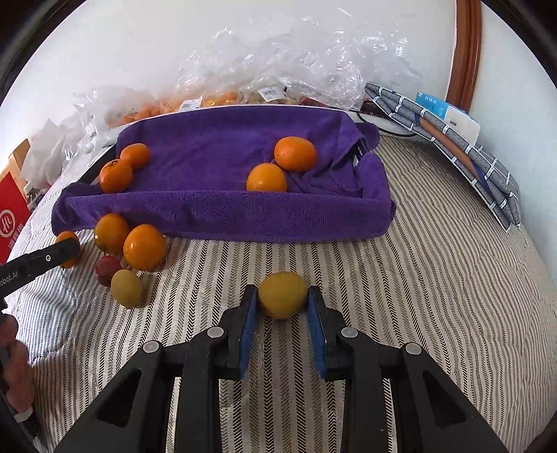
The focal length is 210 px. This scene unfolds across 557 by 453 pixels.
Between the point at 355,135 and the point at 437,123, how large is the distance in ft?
0.484

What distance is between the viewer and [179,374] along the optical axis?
2.50 inches

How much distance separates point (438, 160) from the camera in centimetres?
26.5

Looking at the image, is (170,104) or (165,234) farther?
(170,104)

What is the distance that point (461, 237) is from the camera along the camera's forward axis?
6.29 inches

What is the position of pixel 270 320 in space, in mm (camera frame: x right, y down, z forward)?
(-7, 48, 117)

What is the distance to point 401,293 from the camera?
127 mm

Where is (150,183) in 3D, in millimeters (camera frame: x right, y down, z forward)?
(-142, -58, 195)

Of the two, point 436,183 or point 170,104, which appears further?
point 170,104

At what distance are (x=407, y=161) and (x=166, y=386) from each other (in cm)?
32.8

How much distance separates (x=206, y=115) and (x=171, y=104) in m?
0.174

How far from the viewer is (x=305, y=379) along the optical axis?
9.4 centimetres

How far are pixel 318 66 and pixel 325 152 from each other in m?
0.216

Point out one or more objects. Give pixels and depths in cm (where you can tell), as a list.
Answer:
- purple towel (222, 212): 13.7 cm
- folded checked cloth (463, 153)
- small yellow fruit (126, 288): 10.8 cm
- red box (10, 216)
- red fruit (106, 269): 11.4 cm

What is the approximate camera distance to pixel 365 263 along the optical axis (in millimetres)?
143

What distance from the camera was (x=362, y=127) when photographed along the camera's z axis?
0.832 ft

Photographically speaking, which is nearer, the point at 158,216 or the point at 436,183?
the point at 158,216

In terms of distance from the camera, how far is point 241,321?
0.087 m
